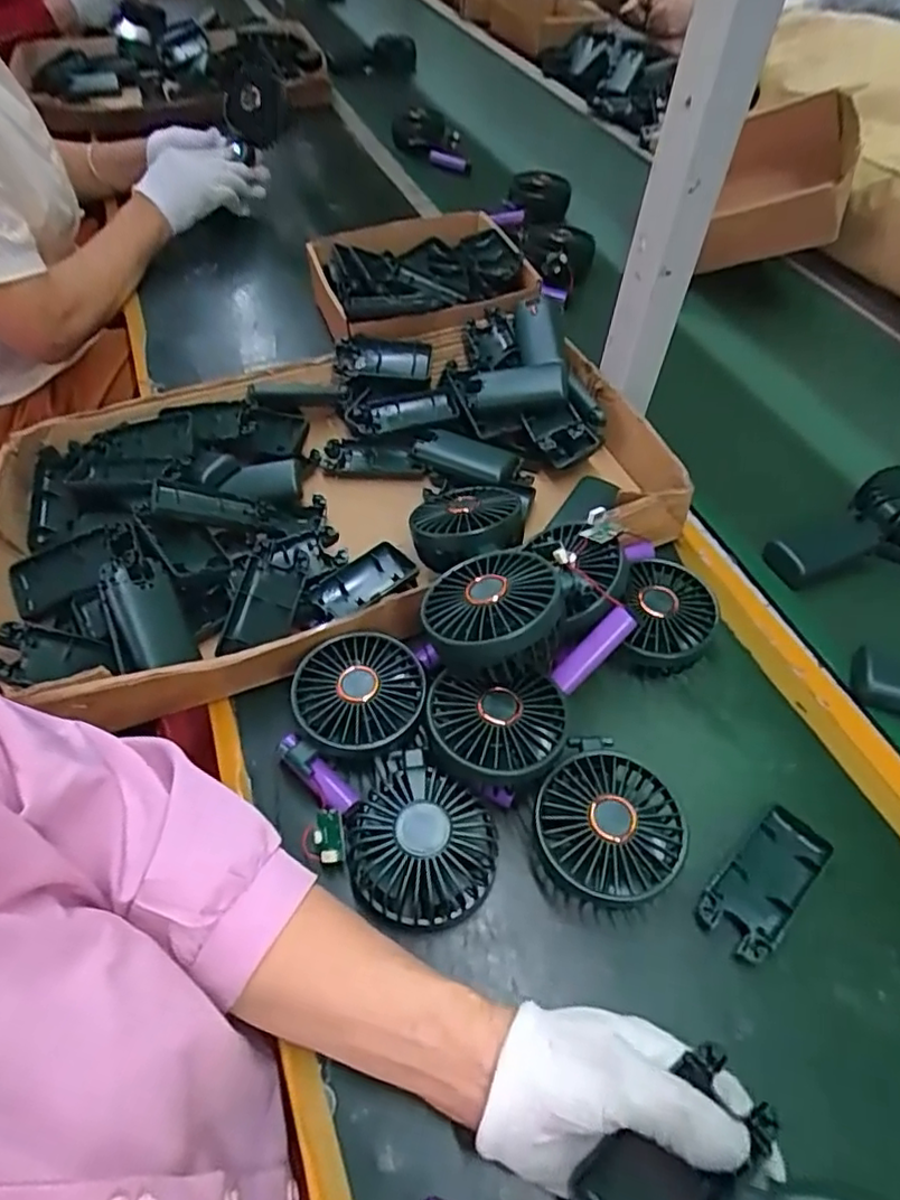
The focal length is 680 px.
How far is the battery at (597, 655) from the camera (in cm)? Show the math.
Endpoints: (556, 687), (630, 613)
Real size ≈ 6.9 cm
Size in the image = √((630 - 556)² + (687 - 613)²) = 105 px
Distance = focal length × real size / size in the image = 680 × 6.9 / 105 = 44.7 cm
